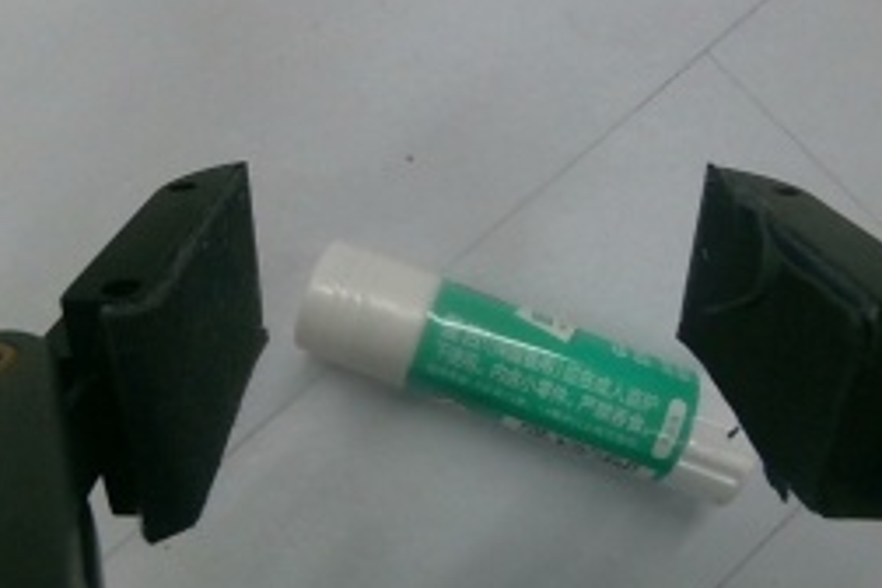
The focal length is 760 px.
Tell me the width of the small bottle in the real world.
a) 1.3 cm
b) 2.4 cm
b
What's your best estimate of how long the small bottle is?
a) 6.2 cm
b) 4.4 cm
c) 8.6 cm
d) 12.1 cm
c
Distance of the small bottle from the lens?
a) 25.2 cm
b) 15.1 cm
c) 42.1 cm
b
